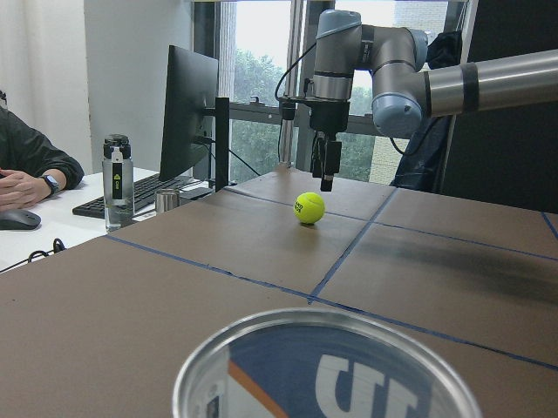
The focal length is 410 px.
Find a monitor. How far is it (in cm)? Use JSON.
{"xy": [193, 71], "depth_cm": 107.5}
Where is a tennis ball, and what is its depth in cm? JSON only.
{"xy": [309, 208], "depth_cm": 85.1}
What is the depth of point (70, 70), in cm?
216.6
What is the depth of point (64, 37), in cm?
212.3
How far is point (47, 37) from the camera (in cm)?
215.1
